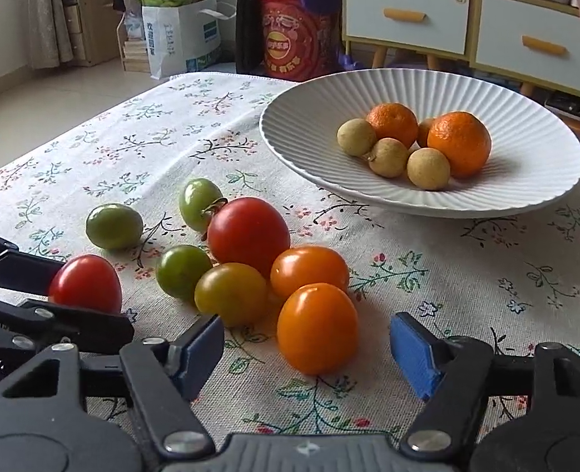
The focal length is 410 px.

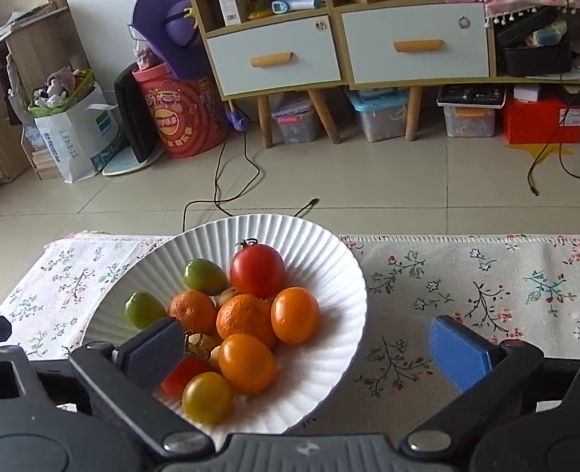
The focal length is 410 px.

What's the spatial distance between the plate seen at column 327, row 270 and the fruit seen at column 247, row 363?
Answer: 8.7 centimeters.
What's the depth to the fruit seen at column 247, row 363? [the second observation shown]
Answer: 21.9 centimeters.
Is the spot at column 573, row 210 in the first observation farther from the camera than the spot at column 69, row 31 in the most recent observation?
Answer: No.
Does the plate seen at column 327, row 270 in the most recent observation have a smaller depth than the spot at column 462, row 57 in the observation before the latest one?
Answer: Yes.
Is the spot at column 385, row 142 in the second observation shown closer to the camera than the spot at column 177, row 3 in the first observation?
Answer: Yes.
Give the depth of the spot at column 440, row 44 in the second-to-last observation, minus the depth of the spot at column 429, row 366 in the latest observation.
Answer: 72.4 centimeters.
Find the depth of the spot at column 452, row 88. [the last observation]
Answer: 96.7 centimeters.
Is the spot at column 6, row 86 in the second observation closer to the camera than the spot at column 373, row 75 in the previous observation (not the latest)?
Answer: No.
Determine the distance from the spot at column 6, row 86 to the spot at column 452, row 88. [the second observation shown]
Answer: 163.5 centimeters.
